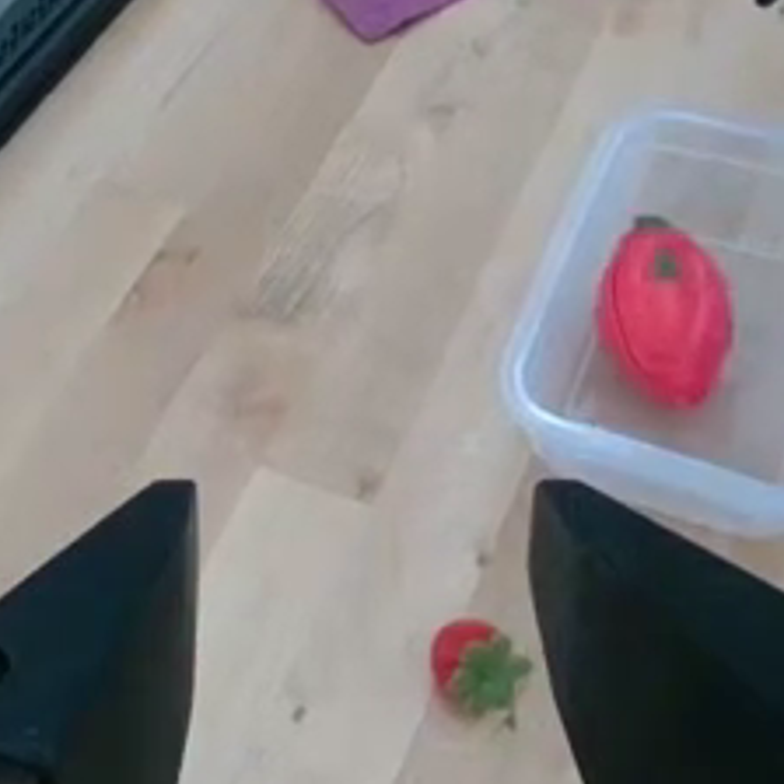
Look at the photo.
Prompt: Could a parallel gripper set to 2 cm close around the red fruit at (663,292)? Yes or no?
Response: no

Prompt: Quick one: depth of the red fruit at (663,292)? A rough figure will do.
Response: about 41 cm

